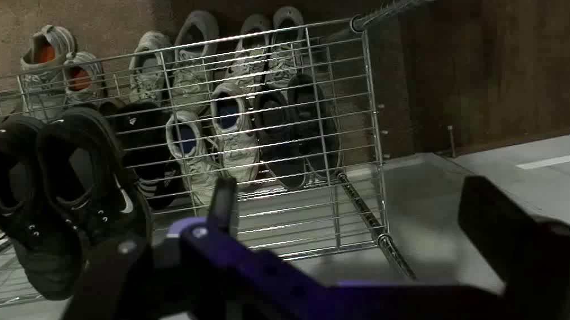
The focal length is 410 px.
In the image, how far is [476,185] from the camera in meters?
0.152

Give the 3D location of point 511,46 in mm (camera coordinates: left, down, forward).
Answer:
(-614, -308, 1134)

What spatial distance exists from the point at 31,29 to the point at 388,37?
0.930 meters

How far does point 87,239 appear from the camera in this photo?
1.989ft

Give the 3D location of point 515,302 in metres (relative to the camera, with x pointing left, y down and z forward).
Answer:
(-0.046, 0.028, 0.083)

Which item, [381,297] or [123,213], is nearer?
[381,297]

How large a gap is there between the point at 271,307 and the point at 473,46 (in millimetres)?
1213

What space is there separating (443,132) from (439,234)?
51.9cm

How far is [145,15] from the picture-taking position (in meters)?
1.054

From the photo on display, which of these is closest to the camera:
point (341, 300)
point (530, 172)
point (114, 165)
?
point (341, 300)

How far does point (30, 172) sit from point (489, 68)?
111.3 centimetres

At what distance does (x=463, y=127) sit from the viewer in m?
1.172

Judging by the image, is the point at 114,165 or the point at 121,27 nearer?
the point at 114,165

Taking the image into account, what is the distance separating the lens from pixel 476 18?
111.6cm

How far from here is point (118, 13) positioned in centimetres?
104.8

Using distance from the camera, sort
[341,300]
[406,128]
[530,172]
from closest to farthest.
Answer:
[341,300] → [530,172] → [406,128]

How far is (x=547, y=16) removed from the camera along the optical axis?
1122 mm

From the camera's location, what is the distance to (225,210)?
0.429ft

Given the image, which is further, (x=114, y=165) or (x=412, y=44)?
(x=412, y=44)

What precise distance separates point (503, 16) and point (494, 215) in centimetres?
117.9

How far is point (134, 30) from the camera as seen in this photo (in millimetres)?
1059

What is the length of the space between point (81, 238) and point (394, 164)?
2.696 feet

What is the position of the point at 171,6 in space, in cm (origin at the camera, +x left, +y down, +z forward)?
(29.3, -39.7, 105.4)
